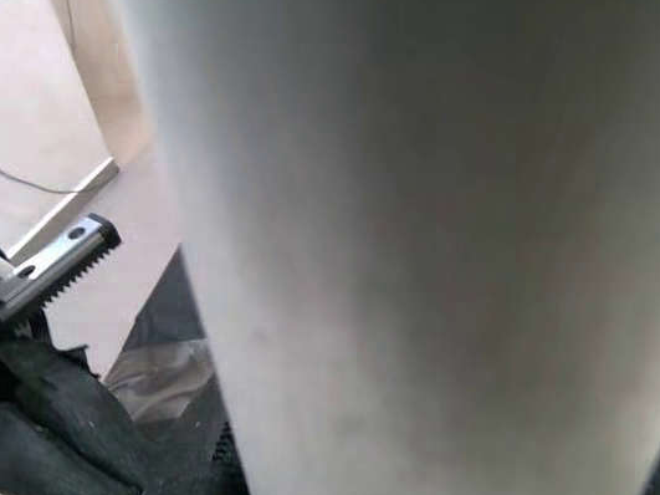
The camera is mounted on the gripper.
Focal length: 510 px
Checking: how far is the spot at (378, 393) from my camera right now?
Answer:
5.3 centimeters
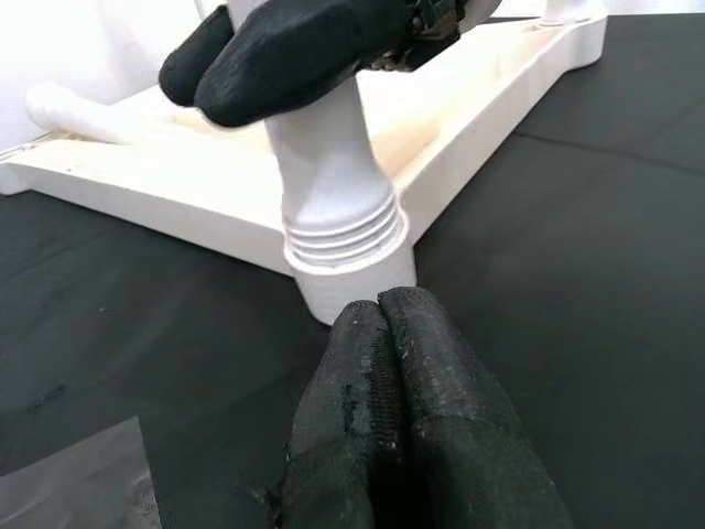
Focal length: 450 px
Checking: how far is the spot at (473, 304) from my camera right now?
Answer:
17.9 centimeters
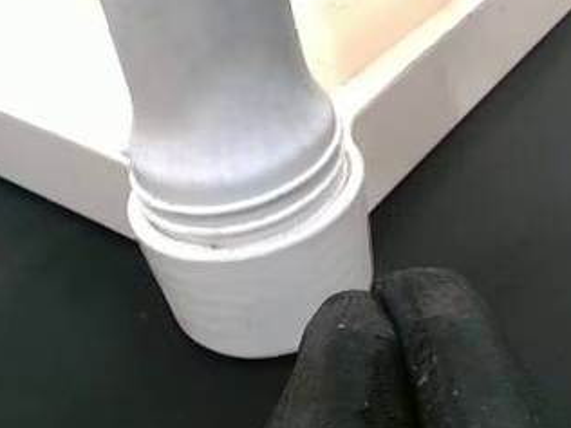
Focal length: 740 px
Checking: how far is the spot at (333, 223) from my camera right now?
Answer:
14.5 centimeters
